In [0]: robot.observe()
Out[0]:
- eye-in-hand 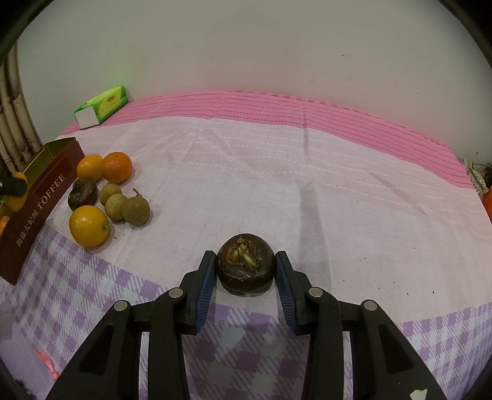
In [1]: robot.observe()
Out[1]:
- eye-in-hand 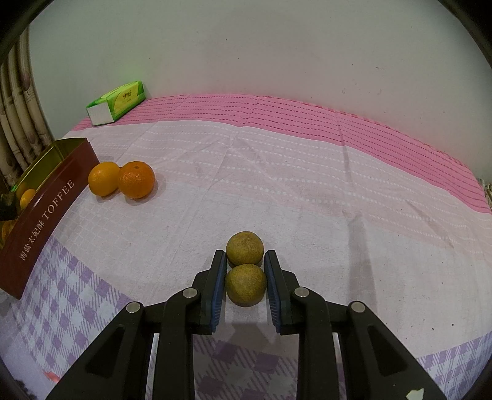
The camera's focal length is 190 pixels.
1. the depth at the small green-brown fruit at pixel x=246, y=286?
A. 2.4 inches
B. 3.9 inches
B
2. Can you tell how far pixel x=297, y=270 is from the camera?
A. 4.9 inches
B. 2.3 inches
A
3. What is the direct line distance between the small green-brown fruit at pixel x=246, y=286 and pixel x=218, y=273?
0.7 inches
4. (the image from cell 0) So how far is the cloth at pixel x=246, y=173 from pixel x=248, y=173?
0.1 inches
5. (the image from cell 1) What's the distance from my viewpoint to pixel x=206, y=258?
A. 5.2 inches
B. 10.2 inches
A
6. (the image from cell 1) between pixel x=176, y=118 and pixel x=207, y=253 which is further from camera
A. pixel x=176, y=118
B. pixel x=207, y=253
A
